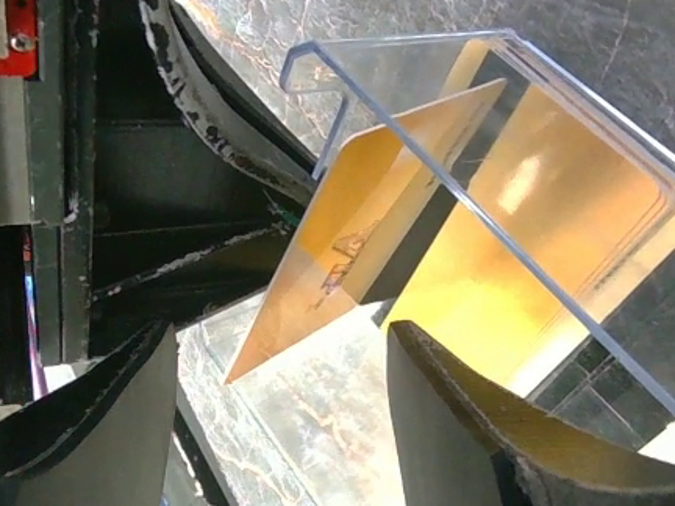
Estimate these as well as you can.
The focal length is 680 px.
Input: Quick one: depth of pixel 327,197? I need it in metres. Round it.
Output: 0.14 metres
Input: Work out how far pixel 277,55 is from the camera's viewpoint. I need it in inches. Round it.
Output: 9 inches
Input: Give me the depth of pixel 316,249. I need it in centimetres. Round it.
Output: 15 centimetres
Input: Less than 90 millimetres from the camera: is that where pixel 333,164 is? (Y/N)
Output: N
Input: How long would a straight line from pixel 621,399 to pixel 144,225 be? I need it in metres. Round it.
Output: 0.12 metres
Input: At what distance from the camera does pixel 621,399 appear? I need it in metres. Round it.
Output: 0.16 metres
